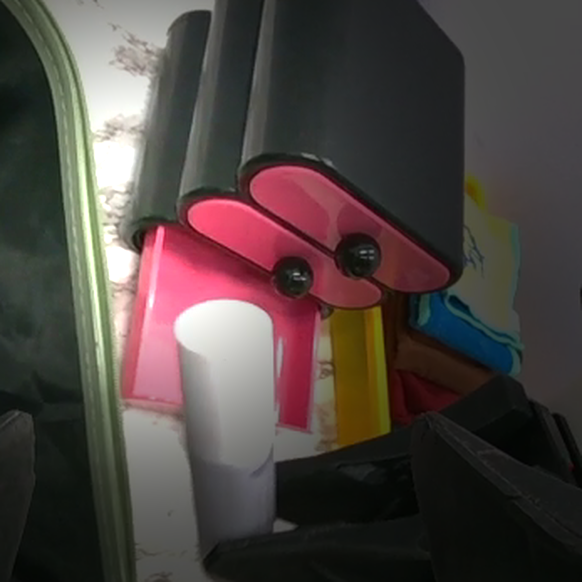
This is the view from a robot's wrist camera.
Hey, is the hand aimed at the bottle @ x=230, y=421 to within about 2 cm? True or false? false
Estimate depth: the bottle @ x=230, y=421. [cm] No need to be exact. around 21 cm
